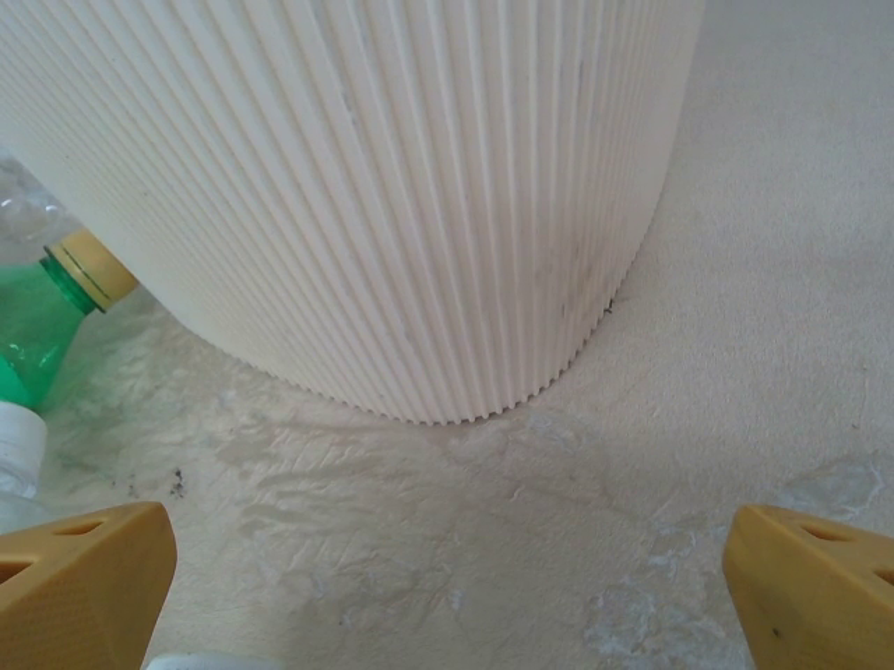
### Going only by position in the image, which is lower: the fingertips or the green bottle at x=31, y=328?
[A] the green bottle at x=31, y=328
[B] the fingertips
B

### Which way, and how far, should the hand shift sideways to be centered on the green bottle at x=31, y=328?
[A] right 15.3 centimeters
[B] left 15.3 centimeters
B

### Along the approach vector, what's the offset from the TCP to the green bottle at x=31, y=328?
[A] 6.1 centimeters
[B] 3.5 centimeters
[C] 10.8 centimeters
C

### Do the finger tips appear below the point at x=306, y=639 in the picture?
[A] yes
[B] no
B

